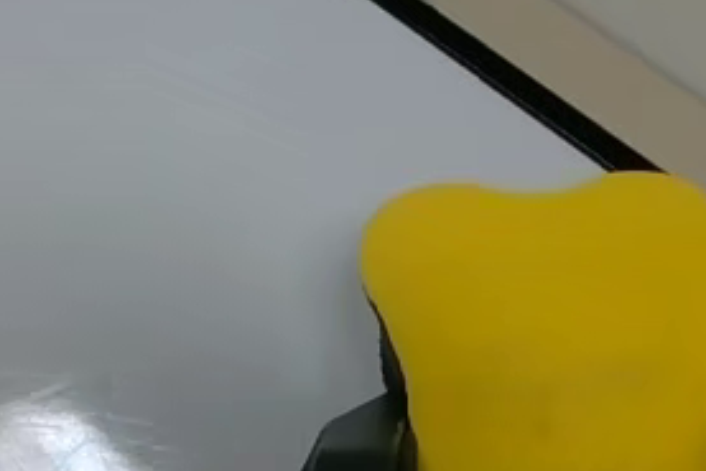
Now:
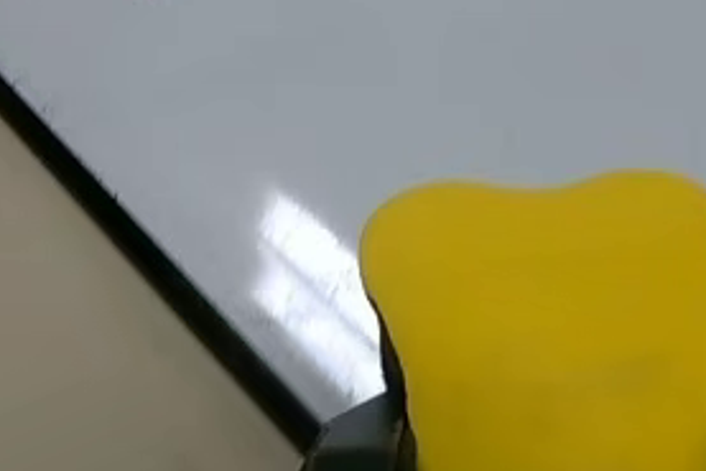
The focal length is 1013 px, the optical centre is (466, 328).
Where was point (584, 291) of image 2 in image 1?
moved
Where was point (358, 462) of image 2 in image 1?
on the gripper
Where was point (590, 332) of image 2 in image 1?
moved
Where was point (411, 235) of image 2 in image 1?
moved
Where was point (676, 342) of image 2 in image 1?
moved
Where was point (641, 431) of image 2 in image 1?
moved
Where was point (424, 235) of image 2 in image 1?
moved
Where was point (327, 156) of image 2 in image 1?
out of view
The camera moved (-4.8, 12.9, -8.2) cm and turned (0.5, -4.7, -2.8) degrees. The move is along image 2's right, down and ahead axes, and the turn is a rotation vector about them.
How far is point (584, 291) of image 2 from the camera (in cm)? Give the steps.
In image 1: it moved, so can't triangulate
Estimated depth: about 9.4 cm
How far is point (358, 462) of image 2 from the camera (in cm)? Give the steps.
In image 1: it moves with the camera, so can't triangulate
Estimated depth: about 7.9 cm
